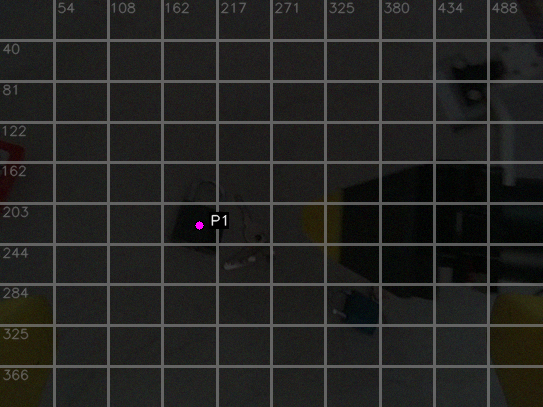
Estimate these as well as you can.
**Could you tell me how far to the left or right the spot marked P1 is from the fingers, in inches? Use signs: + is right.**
-1.8

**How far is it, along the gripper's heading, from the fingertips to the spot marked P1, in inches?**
7.1

